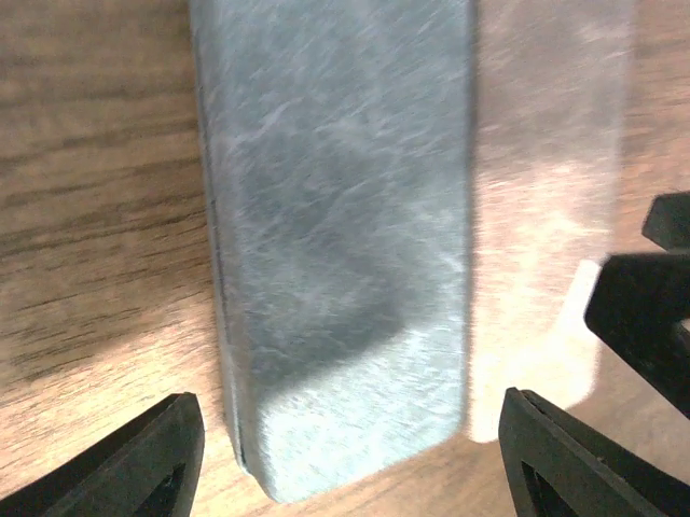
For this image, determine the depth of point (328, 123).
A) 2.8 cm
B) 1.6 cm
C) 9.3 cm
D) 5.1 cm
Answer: C
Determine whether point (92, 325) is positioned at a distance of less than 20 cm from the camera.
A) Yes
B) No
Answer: A
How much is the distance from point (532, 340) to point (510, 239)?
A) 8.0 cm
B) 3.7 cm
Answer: B
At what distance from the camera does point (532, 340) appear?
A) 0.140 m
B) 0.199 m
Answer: A
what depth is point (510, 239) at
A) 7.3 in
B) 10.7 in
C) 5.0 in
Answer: C
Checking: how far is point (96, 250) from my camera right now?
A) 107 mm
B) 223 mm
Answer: A
